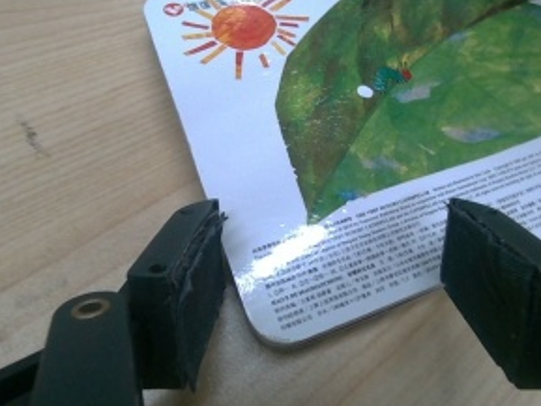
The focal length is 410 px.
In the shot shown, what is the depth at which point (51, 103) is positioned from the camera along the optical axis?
0.136 meters

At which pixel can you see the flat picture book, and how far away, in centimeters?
[418, 122], 11.7 centimeters

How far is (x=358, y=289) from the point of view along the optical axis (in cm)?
9.3

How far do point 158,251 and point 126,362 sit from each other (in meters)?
0.023

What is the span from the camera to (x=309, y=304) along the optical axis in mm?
92

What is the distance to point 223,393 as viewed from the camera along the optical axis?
10.1 cm

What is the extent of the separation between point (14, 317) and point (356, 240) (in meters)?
0.088

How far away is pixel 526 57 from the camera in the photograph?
0.146 metres

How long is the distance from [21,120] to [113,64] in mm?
36

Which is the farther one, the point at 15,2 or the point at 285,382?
the point at 15,2

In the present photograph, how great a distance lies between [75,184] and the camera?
0.124m

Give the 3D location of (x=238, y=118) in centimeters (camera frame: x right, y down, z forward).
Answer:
(-0.9, -2.3, 11.3)

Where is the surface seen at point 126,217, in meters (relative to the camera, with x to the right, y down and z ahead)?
(-0.042, 0.004, 0.120)

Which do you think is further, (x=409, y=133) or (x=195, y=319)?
(x=409, y=133)

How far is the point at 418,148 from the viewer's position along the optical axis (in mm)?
112

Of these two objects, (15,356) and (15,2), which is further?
(15,2)

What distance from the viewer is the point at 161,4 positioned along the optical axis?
151mm
